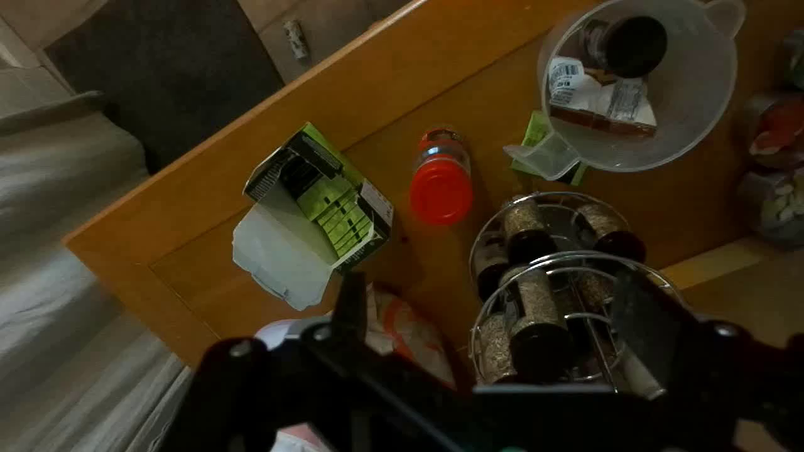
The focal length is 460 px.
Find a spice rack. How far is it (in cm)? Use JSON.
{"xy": [576, 262], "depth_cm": 41.2}
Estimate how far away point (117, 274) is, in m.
0.624
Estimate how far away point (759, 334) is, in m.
0.523
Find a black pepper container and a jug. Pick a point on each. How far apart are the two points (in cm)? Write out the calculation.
Black pepper container: at (543, 352), depth ≈ 31.9 cm
Jug: at (691, 80), depth ≈ 37.0 cm
Offset in the image plane ≈ 24.5 cm
Depth offset = 37.0 − 31.9 = 5.1 cm
Straight-line distance = √(offset in the image plane² + depth offset²) = √(24.5² + 5.1²) = 25.0 cm
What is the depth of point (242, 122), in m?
0.504
